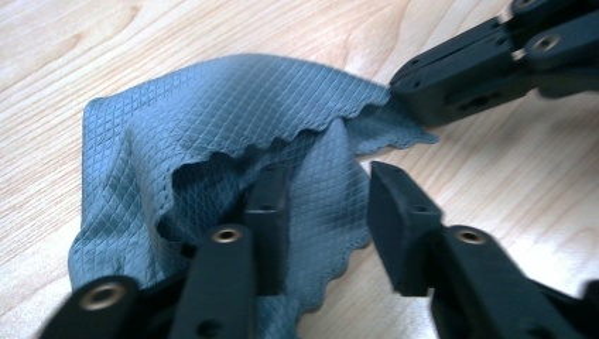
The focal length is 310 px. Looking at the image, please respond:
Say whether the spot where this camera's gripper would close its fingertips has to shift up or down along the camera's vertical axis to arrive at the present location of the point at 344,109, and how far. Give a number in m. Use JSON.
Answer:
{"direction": "up", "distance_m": 0.026}

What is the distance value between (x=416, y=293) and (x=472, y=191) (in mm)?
64

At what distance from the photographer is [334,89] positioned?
102 mm

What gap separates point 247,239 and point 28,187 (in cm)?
11.3

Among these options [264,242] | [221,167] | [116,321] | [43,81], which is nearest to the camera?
[116,321]

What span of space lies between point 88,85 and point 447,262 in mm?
165

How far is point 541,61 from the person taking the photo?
82mm

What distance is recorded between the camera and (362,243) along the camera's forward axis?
0.315 ft

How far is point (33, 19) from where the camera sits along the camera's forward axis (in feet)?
0.543

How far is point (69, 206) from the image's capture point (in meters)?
0.118

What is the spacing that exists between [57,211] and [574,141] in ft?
0.695

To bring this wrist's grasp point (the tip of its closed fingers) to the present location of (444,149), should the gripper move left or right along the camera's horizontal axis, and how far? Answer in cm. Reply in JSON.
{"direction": "right", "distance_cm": 5.0}

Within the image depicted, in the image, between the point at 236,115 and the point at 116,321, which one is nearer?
the point at 116,321

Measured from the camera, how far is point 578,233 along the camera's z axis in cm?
11.1

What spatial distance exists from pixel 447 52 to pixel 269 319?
0.349 ft

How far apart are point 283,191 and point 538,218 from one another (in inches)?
3.99

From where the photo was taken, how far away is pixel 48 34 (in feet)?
0.526

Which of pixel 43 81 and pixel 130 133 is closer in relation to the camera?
pixel 130 133

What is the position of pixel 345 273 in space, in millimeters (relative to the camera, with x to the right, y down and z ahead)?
(16, 35, 103)

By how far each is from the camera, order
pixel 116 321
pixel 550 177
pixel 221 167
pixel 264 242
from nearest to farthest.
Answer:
pixel 116 321
pixel 264 242
pixel 221 167
pixel 550 177

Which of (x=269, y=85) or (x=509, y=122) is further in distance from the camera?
(x=509, y=122)

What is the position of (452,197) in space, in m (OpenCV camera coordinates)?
(0.060, 0.011, 0.117)

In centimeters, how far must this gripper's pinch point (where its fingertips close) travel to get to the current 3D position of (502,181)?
7.1

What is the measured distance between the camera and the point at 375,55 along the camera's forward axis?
0.493 feet

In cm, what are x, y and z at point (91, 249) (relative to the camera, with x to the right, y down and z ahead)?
(-6.3, 2.5, 9.3)

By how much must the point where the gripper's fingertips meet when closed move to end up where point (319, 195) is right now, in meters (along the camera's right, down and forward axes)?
(-0.004, 0.002, -0.015)

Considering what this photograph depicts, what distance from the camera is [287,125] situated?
0.307ft
